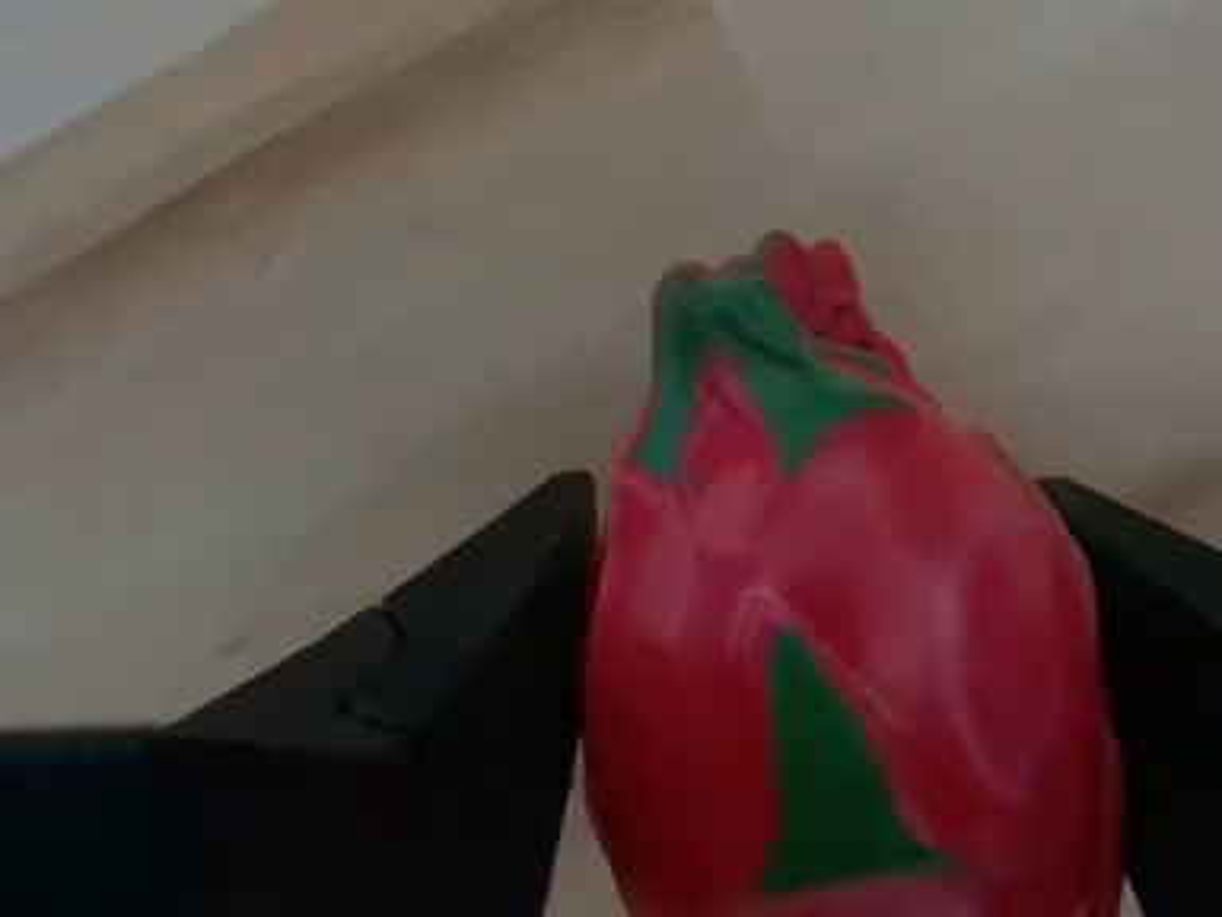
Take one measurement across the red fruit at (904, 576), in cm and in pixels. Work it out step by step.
Real size ≈ 3.7 cm
Opposite edges: (603, 576), (1086, 576)
Size in pixels = 1086 − 603 = 483 px
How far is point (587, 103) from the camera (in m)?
0.113
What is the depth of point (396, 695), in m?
0.062
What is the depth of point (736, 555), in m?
0.076
